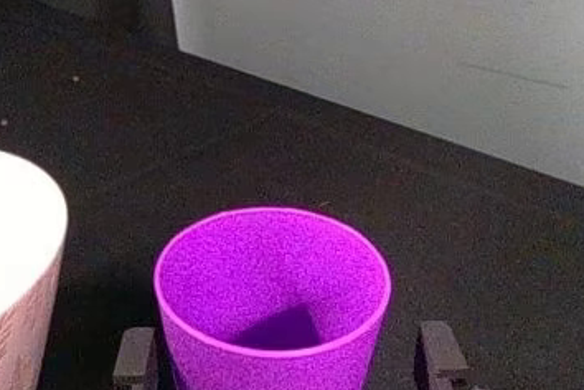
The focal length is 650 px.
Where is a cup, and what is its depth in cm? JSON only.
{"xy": [273, 294], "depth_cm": 21.6}
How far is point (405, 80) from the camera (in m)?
0.79
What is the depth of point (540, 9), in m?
0.66
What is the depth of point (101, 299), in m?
0.30
